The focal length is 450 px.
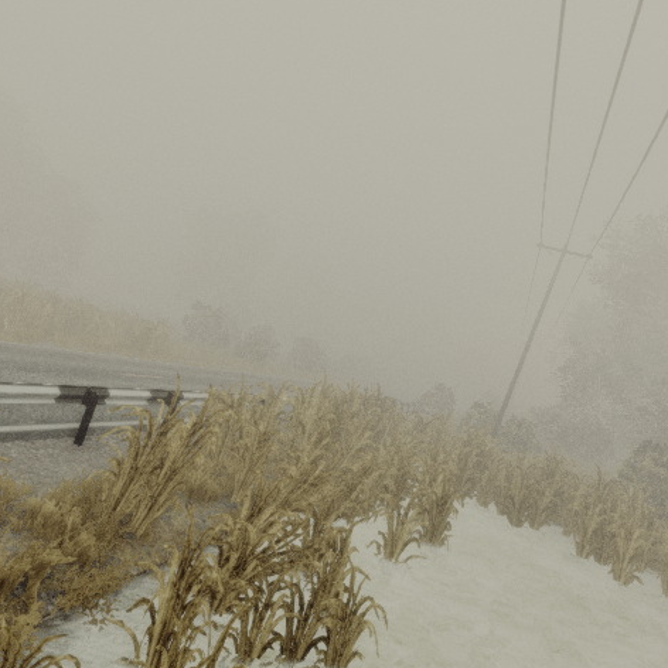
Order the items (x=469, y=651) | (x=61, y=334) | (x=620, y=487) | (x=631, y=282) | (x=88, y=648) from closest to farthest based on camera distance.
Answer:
1. (x=88, y=648)
2. (x=469, y=651)
3. (x=620, y=487)
4. (x=61, y=334)
5. (x=631, y=282)

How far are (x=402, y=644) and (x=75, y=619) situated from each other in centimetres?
419

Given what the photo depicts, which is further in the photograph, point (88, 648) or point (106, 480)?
point (106, 480)

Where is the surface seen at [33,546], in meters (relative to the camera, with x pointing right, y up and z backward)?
(-2.60, -1.83, -4.10)

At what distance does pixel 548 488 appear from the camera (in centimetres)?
1210

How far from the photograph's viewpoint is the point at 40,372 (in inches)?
424

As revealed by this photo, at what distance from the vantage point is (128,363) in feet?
53.7

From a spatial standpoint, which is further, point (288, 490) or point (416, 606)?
point (416, 606)

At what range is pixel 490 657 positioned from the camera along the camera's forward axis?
6.72 metres

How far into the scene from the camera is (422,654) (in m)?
6.30

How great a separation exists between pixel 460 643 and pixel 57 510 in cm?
577

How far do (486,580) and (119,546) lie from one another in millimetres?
7268

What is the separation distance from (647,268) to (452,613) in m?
26.7

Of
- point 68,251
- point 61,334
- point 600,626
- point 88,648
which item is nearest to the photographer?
point 88,648

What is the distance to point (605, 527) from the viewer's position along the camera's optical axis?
10.9 metres

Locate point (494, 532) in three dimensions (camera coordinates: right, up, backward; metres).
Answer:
(4.15, -5.08, -11.91)

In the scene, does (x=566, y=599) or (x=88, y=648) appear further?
(x=566, y=599)

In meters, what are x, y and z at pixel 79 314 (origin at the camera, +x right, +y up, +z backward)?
(-11.91, 0.96, -21.49)

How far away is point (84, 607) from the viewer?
14.3 feet

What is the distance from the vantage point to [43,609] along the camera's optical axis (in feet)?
13.7
